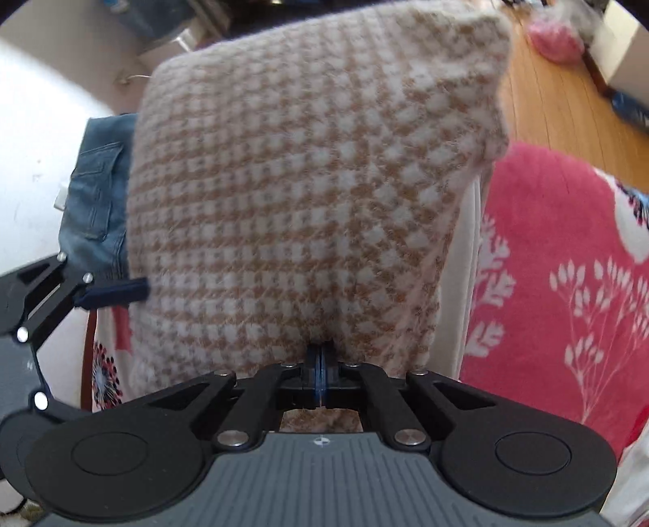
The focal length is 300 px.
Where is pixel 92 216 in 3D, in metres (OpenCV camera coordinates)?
(-0.252, -0.065, 0.254)

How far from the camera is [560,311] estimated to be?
24.5cm

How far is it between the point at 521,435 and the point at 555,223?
309 millimetres

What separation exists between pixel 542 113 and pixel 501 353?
0.984 m

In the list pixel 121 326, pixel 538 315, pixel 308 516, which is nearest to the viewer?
pixel 308 516

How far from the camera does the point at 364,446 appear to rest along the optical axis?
0.175ft

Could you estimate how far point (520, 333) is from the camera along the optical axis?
25.4 centimetres

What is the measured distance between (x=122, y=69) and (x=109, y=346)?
109.5cm

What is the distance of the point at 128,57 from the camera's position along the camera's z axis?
0.763m

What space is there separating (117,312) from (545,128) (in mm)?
1240

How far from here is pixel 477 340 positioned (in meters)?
0.266

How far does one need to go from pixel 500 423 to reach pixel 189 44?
128.1 cm

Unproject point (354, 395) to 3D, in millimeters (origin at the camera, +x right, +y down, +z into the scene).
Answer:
(10, 37, 89)

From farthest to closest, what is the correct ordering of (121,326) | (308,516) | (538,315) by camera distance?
1. (121,326)
2. (538,315)
3. (308,516)

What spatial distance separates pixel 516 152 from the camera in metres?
0.285

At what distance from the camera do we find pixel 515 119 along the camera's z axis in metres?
0.752

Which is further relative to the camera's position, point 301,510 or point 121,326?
point 121,326

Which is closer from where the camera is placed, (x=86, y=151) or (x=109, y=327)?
(x=86, y=151)

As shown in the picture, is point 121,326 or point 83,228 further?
point 121,326

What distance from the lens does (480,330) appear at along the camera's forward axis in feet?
0.873

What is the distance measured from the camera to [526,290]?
0.258m

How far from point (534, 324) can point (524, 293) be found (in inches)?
1.36

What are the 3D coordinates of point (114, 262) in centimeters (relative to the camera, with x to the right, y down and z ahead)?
(-20.7, -1.4, 24.7)
